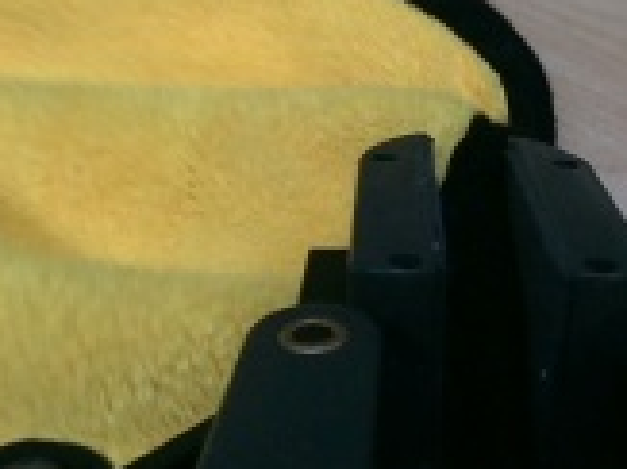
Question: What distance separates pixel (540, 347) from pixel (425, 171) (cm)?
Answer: 2.5 centimetres

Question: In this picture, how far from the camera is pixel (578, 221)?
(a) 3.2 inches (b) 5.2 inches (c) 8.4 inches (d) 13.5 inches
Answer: a

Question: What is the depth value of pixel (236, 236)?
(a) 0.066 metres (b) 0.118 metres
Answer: b

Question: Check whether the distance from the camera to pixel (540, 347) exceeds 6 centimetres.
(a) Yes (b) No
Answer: a

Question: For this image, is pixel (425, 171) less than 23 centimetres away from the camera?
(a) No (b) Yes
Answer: b

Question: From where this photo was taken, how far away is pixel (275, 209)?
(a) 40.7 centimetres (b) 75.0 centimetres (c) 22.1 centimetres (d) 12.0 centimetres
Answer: d

